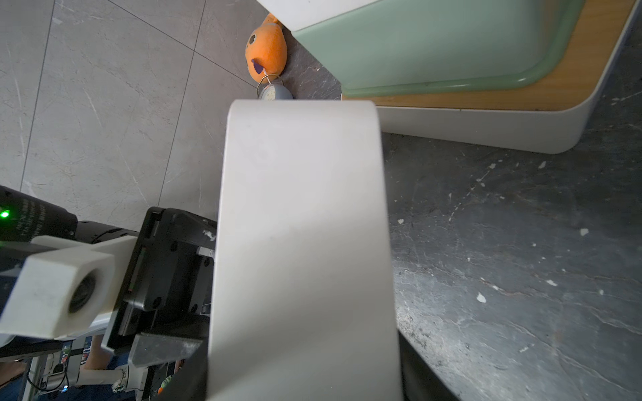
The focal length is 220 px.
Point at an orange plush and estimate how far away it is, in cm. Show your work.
Location: (266, 50)
Edges: (245, 51), (285, 43)
Apparent span = √((285 − 245)² + (51 − 43)²) = 41 px
Physical span ≈ 9.7 cm
Distance from the camera = focal length × physical span ÷ apparent span = 220 × 9.7 ÷ 41 = 52.0 cm
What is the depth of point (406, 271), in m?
0.289
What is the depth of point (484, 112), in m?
0.175
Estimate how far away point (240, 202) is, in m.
0.077
